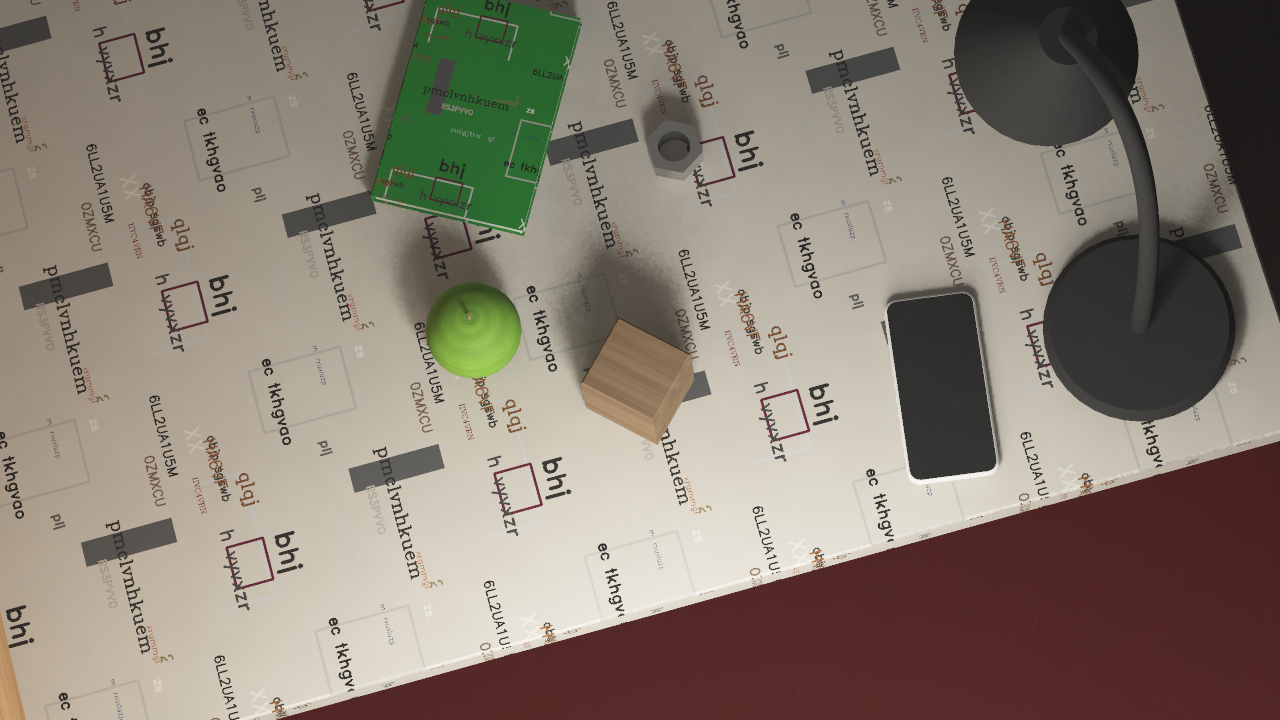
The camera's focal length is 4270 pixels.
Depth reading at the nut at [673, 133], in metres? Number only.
3.23
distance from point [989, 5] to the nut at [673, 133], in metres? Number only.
0.36
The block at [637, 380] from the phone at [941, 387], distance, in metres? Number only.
0.23
